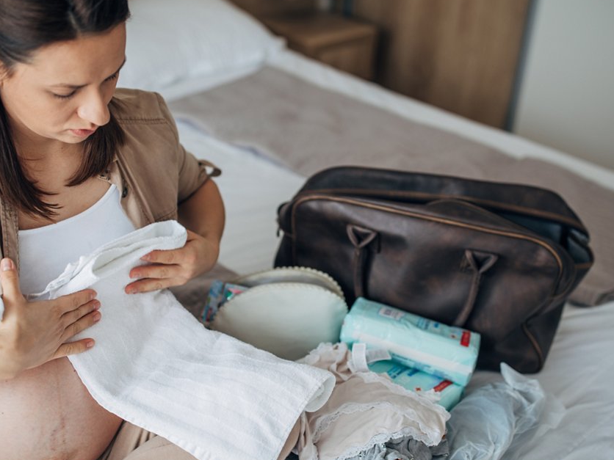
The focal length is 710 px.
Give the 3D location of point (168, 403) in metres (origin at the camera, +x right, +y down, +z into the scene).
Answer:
(-0.18, 0.22, 0.91)

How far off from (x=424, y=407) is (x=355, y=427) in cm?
11

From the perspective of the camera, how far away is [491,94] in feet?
10.0

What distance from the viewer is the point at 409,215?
1.23 m

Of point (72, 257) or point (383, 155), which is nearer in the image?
point (72, 257)

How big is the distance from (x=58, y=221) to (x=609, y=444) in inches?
36.7

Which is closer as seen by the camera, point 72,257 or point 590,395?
point 72,257

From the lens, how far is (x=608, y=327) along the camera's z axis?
1.43 m

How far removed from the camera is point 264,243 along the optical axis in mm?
1618

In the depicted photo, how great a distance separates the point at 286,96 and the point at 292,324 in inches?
49.4

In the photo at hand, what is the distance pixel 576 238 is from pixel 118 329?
0.81 meters

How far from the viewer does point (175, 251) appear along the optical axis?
1014 mm

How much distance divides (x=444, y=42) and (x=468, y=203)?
204 centimetres

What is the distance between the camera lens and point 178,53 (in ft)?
7.47

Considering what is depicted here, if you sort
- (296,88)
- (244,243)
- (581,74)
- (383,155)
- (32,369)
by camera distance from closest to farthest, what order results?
(32,369) → (244,243) → (383,155) → (296,88) → (581,74)

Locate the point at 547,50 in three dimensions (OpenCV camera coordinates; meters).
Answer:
(0.96, -0.72, 2.85)

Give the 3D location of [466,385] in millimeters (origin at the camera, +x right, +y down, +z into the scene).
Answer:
(271, 264, 1212)

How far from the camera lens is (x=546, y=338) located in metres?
1.28

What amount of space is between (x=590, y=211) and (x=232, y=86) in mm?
1178

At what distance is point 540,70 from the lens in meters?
2.90

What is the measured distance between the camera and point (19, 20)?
76 centimetres

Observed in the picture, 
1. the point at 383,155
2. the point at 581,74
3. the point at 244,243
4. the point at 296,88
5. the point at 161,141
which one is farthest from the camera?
the point at 581,74

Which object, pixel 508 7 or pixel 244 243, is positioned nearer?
pixel 244 243
